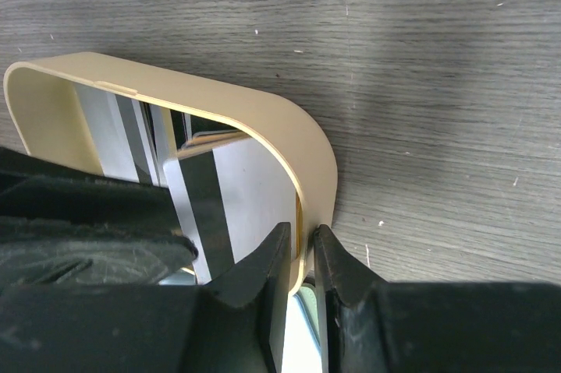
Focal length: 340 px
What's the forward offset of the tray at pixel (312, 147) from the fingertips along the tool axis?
2.1 cm.
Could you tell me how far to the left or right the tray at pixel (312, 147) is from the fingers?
Right 0.5 cm.
